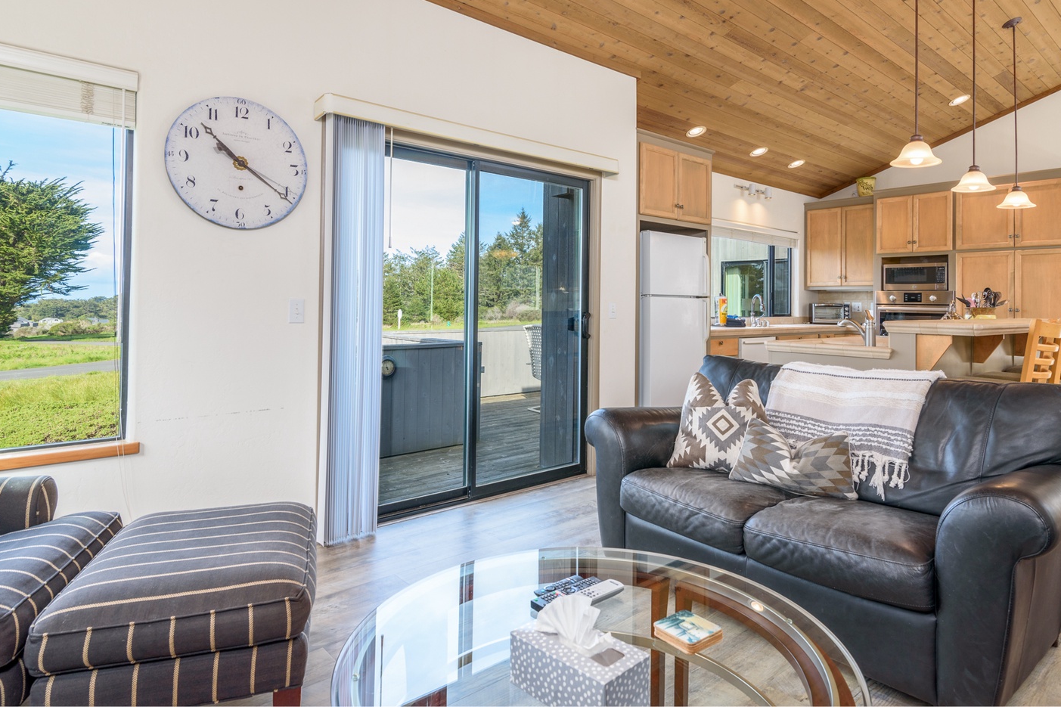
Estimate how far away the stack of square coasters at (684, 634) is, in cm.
146.1
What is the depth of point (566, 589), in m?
1.63
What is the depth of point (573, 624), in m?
1.28
